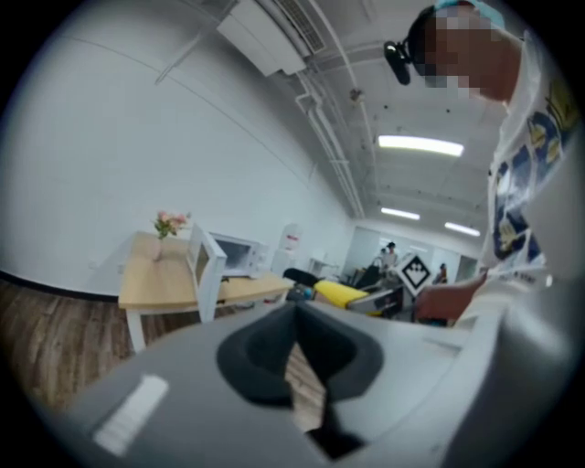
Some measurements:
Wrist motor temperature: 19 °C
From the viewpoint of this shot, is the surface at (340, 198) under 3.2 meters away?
No.
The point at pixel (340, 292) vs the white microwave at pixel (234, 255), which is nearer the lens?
The point at pixel (340, 292).
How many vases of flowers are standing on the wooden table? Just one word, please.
One
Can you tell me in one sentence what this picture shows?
It's a wide fisheye view from a gripper in a bright white room, with a wooden table on the left and a person leaning in on the right.
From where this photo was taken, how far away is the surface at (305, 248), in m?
3.03 meters.
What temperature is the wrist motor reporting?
The wrist motor is reporting 19 °C.
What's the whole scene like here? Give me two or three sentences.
This looks like an indoor workspace with white walls, exposed pipes and bright strip lights on the ceiling. A light wooden table with pink flowers and a white appliance stands on a wood-look floor to the left. Someone in a patterned white top is close by on the right, and more people can be seen in the background.
